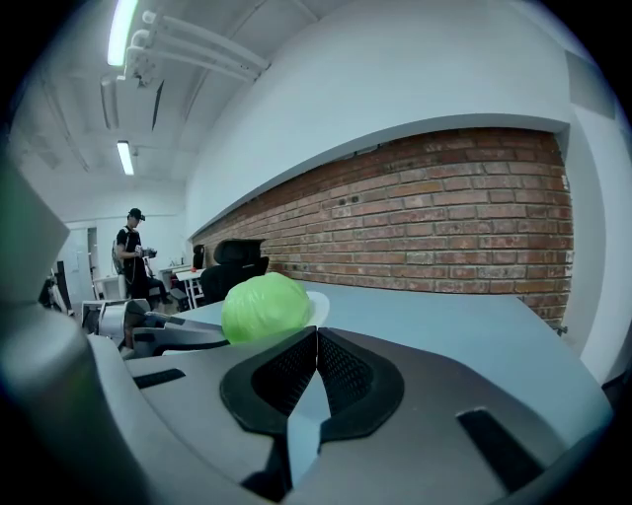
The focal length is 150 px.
[INFO] depth order point (387, 154) vs point (264, 202) - farther: point (264, 202)
[INFO] point (376, 163) to point (358, 118) dist (metres): 0.21
[INFO] distance between point (387, 154) and point (412, 293) (metres): 0.61
[INFO] point (412, 293) distance from lens (metres): 0.54
